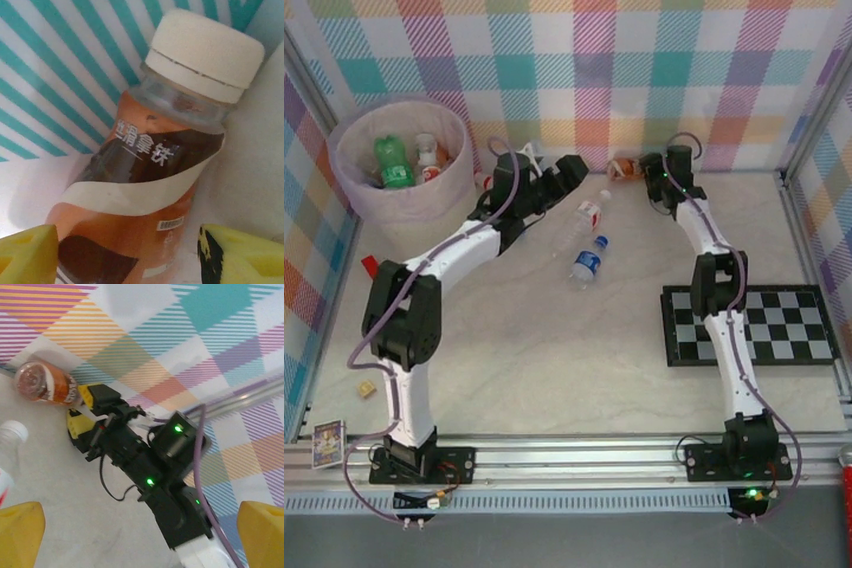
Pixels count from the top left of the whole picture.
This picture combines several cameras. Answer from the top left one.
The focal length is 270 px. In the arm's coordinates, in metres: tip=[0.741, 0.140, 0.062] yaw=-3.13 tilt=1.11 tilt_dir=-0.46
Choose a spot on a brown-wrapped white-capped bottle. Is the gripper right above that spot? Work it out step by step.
Brown-wrapped white-capped bottle: at (135, 197)
Going straight down, the gripper lands at: (129, 238)
Gap right in the image ~ 0.010 m
Gap up in the image ~ 0.017 m
Image right, in the arm's axes = (cos(yaw), sin(yaw)) = (cos(-3.13), sin(-3.13)) = (-1.000, -0.012)
Image up, in the arm's axes = (-sin(yaw), cos(yaw)) = (0.012, -1.000)
Move = gap right * image right + gap up * image up = 0.010 * (-1.000, -0.012) + 0.017 * (0.012, -1.000) = (-0.010, -0.017) m
New position = tip + move = (0.741, 0.140) + (-0.010, -0.017) = (0.731, 0.123) m
Distance to move = sqrt((-0.010)**2 + (-0.017)**2) = 0.01972 m
Lined up (within 0.02 m)? 0.01972 < 0.02, so yes
